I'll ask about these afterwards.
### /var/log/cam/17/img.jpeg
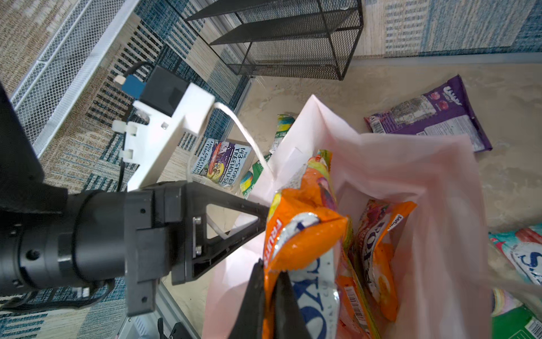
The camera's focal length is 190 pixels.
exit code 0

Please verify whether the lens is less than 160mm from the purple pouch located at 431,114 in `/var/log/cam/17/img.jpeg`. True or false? False.
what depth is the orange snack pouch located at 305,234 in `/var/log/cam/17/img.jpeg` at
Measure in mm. 74
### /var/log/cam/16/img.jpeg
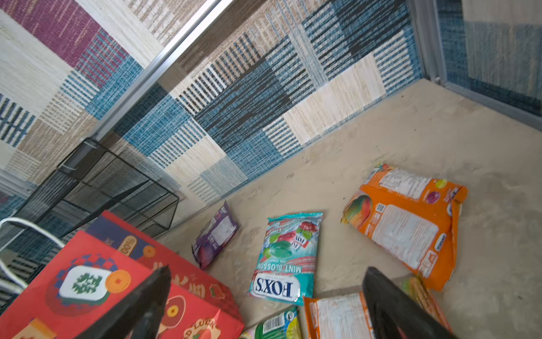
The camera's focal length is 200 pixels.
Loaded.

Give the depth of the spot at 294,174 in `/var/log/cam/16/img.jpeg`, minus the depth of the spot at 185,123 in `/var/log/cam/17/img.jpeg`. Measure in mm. 381
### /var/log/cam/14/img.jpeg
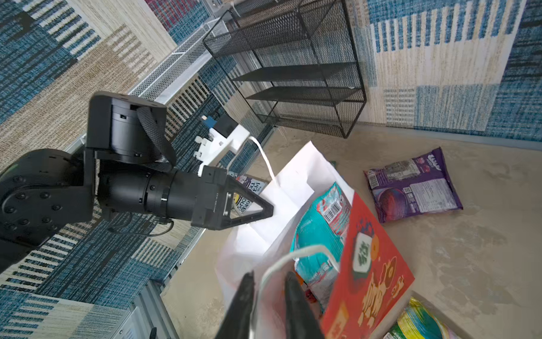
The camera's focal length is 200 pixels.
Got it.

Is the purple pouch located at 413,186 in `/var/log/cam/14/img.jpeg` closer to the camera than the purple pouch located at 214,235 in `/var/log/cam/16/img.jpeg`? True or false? True.
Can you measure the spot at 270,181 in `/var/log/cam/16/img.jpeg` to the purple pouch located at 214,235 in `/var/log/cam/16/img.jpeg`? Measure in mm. 203
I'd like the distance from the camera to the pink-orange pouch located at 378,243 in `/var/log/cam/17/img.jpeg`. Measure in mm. 227
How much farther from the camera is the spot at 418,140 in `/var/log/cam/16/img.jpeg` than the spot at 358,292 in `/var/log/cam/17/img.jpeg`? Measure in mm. 154
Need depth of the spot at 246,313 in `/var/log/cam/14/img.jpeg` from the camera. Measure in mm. 69
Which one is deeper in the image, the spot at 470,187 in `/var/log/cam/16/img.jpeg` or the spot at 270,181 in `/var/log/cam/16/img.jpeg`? spot at 270,181 in `/var/log/cam/16/img.jpeg`
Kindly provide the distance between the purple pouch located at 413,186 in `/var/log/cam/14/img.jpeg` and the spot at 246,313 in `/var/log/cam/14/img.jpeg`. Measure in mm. 461
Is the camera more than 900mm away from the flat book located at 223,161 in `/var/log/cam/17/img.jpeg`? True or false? False.
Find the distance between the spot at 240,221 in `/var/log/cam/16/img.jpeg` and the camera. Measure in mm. 540
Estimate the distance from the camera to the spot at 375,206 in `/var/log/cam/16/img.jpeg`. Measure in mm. 307
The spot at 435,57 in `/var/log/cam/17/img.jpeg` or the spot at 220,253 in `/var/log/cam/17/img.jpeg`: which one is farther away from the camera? spot at 435,57 in `/var/log/cam/17/img.jpeg`
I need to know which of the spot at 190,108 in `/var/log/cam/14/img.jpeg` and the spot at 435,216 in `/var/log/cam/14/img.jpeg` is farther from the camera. spot at 190,108 in `/var/log/cam/14/img.jpeg`
